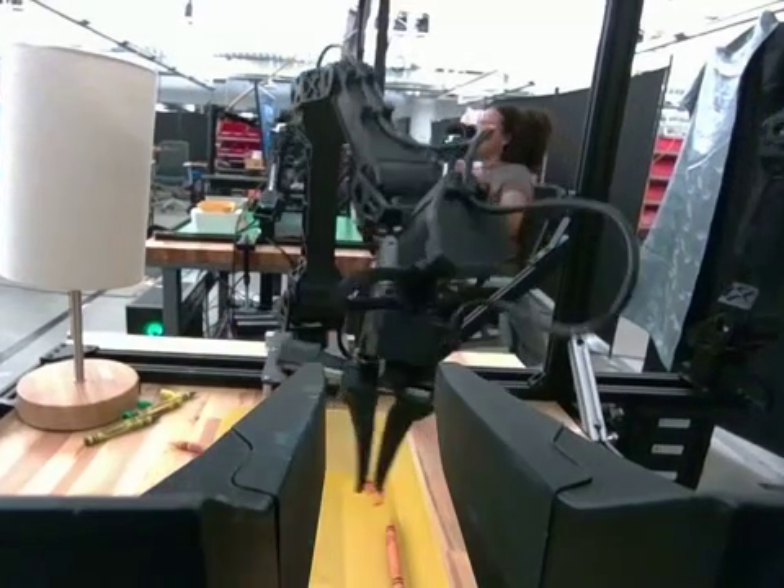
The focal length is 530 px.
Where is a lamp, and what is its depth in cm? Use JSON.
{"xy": [77, 95], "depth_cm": 50.9}
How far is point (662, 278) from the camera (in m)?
2.625
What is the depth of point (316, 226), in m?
0.700
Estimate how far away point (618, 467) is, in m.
0.063
